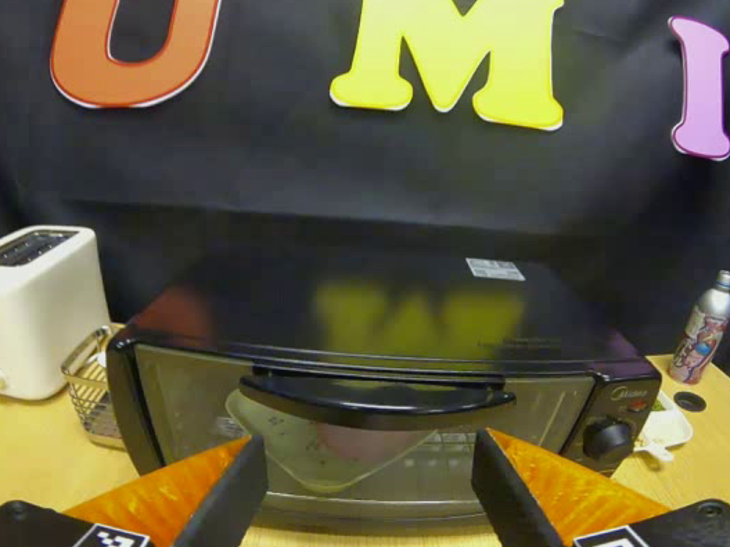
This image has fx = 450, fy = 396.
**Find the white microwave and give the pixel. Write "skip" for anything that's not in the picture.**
skip

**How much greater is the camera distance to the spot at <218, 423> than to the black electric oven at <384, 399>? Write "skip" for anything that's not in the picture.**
3.9 centimeters

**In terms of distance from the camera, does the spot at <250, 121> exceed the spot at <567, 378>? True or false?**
true

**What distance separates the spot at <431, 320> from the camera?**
26.9 centimeters

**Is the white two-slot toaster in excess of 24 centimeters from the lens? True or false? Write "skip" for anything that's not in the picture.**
true

